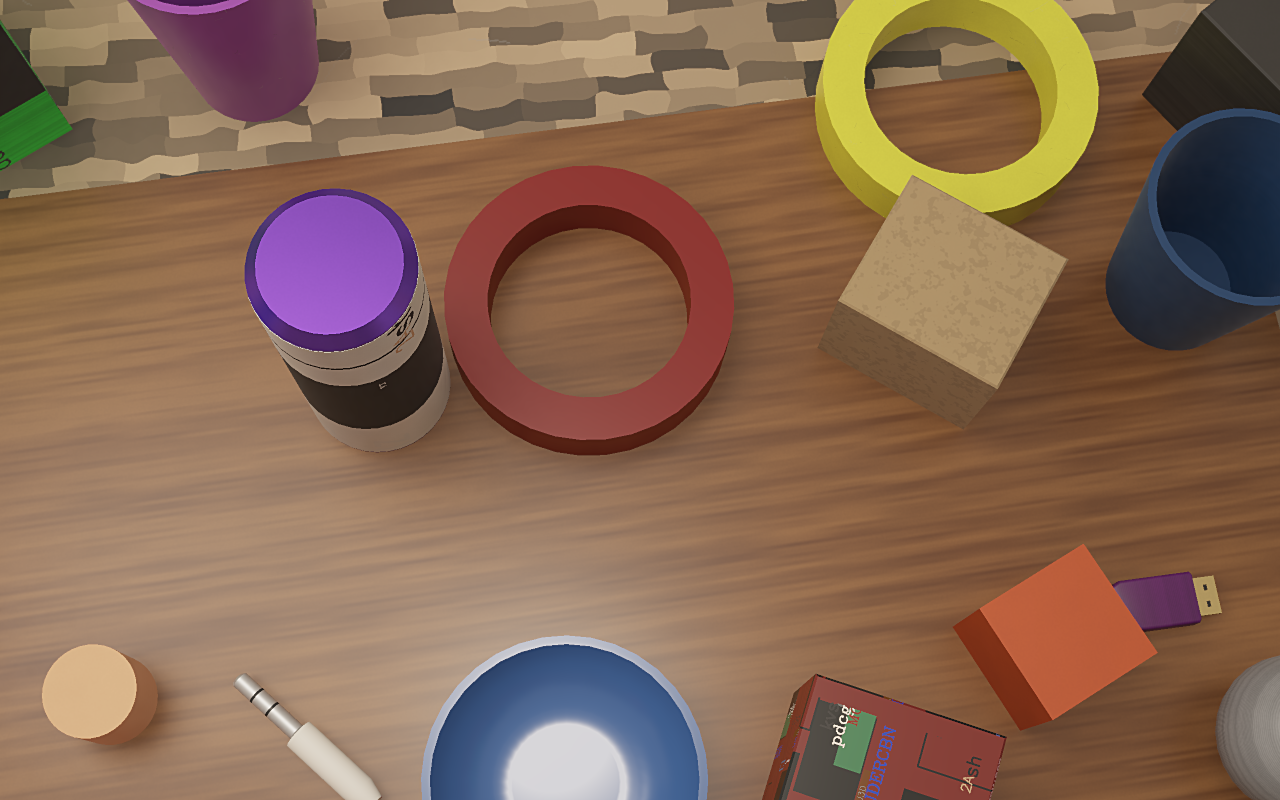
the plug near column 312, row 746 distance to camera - 23.2 inches
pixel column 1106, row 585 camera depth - 22.8 inches
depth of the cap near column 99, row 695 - 22.6 inches
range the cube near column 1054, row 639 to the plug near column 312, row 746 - 10.3 inches
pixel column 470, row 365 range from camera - 24.2 inches
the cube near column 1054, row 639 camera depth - 22.6 inches
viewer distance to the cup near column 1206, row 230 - 25.7 inches
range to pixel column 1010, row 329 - 23.3 inches
